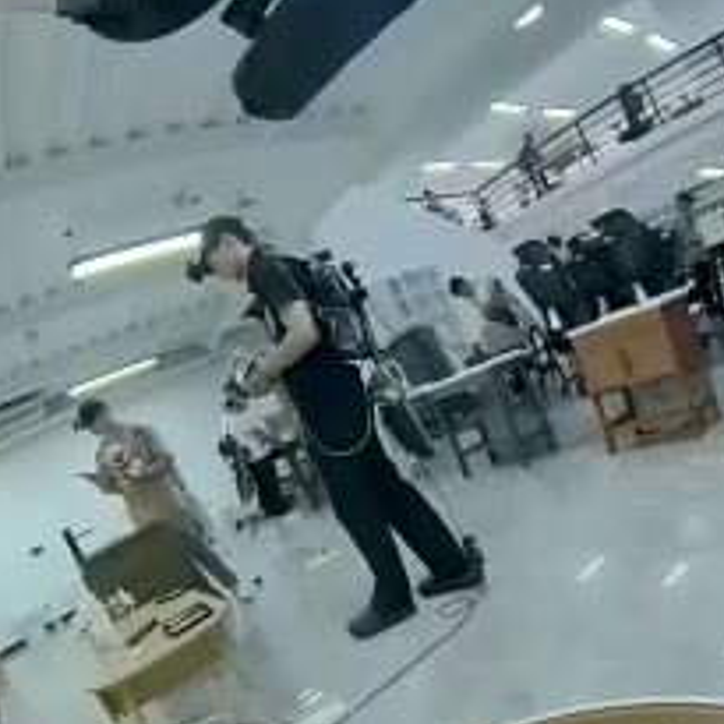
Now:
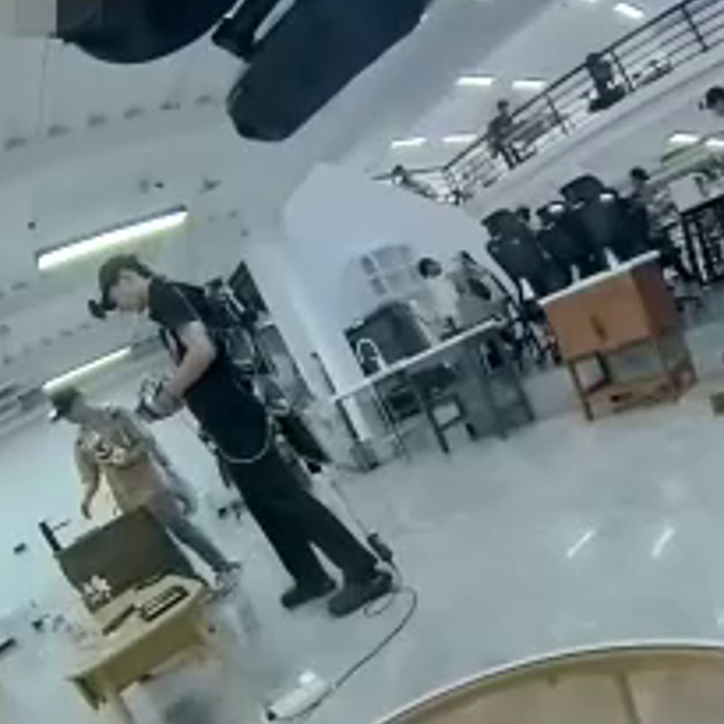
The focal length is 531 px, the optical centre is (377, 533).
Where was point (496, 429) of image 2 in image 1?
[518, 457]
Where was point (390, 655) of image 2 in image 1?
[410, 683]
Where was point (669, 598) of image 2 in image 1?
[688, 639]
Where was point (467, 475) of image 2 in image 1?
[489, 502]
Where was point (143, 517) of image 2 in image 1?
[161, 531]
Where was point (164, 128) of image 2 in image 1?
[203, 145]
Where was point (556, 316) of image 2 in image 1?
[582, 348]
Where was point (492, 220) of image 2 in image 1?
[522, 250]
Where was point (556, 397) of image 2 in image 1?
[579, 428]
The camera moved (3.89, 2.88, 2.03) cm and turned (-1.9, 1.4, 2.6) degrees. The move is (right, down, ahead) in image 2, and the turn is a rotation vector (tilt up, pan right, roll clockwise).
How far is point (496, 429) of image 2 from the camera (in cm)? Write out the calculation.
Same point in image 1: (518, 457)
Lens distortion: small
Without the rotation = (518, 457) rotated by (1.9, -1.4, -2.6) degrees = (501, 433)
Disparity in x = 501 - 496 = 5 px, too small to triangulate
Depth by eye ≈ 375.9 cm
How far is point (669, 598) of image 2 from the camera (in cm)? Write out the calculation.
Same point in image 1: (688, 639)
Lens distortion: too large to triangulate
Depth by eye ≈ 121.2 cm
